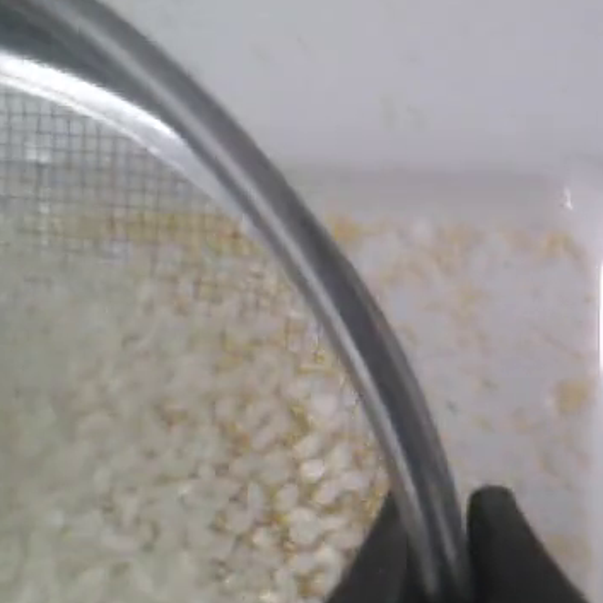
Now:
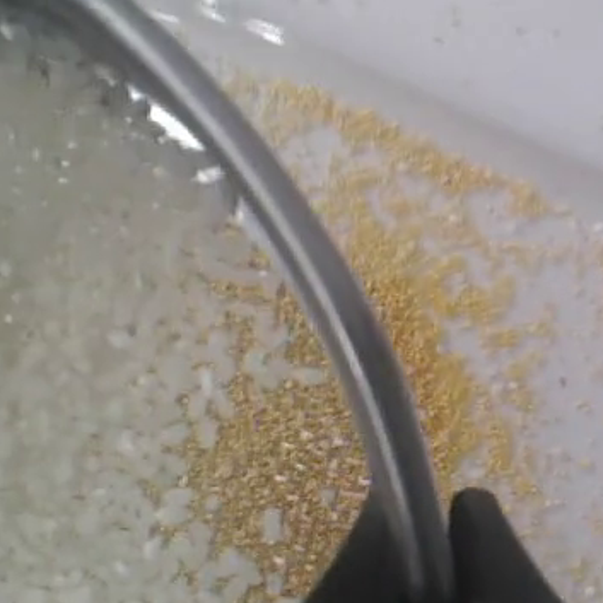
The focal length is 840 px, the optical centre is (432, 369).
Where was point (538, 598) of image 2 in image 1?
on the gripper
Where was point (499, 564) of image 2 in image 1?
on the gripper
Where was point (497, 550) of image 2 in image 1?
on the gripper
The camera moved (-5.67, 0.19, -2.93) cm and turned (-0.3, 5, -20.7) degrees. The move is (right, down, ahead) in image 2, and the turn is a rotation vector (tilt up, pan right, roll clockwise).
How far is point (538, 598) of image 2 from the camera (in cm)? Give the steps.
Match in image 1: it moves with the camera, so can't triangulate
Estimated depth ~ 9.6 cm
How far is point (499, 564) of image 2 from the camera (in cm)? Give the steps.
Match in image 1: it moves with the camera, so can't triangulate
Estimated depth ~ 10.4 cm
